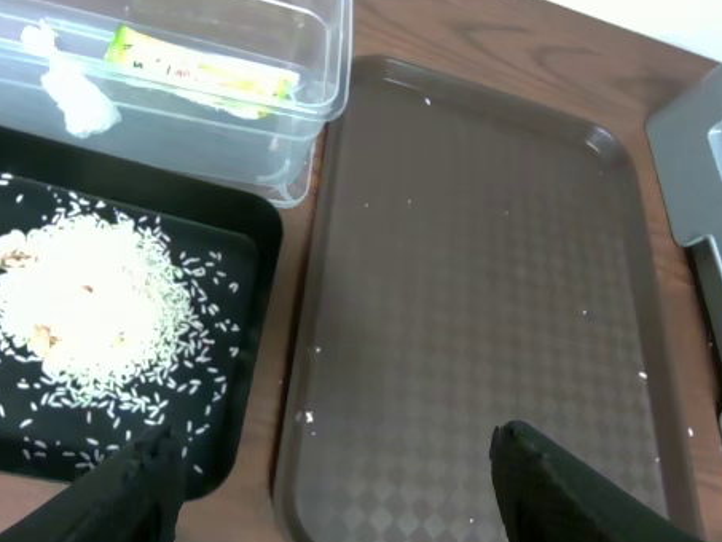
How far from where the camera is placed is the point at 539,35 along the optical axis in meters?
0.57

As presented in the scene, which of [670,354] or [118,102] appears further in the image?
[670,354]

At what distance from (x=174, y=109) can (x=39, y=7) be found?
19.4cm

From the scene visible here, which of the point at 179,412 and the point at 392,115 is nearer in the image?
the point at 179,412

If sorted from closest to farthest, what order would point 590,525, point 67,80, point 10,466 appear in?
point 590,525 → point 10,466 → point 67,80

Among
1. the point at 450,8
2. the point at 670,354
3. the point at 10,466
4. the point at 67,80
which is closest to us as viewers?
the point at 10,466

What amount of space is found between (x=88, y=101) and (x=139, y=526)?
29.7cm

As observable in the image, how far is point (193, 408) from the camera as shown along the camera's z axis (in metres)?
0.31

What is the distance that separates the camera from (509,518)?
0.09 metres

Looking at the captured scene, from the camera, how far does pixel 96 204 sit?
0.34 metres

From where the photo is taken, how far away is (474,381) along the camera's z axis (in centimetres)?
37.6

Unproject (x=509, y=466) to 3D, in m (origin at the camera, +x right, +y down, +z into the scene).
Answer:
(0.025, 0.033, 0.088)

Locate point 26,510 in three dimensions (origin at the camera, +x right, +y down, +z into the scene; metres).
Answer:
(-0.178, 0.127, 0.264)

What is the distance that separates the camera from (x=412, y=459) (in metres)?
0.34

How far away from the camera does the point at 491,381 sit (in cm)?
38.1

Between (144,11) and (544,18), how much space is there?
1.420ft

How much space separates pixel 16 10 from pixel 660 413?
0.59 m

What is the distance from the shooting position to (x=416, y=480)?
33.5 cm

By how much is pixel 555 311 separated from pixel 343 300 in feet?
0.58

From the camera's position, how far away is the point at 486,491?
0.35 m

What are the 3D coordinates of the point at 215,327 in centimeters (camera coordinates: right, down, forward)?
(-9.5, 3.7, 33.3)

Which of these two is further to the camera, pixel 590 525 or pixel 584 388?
pixel 584 388

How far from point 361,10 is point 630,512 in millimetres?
522
